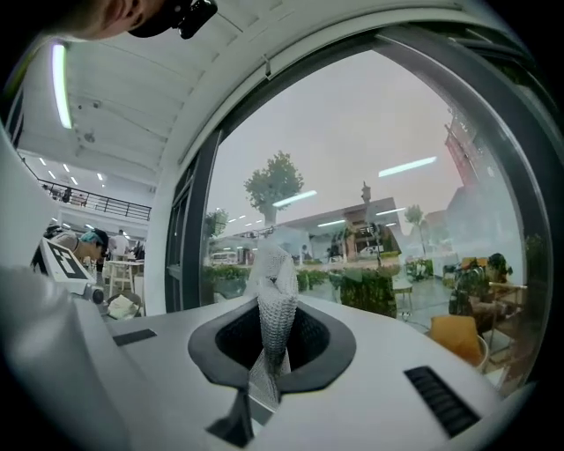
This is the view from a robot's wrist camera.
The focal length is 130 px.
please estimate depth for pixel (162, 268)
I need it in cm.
Estimated at 125.0 centimetres.
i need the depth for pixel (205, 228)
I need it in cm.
Somewhere near 90.3 centimetres.
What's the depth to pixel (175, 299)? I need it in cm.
I'd estimate 119.3 centimetres.
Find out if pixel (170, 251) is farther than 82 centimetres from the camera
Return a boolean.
True
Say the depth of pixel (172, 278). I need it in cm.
Maybe 126.1 centimetres.
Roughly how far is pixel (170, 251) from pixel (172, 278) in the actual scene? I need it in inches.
About 13.3 inches apart.
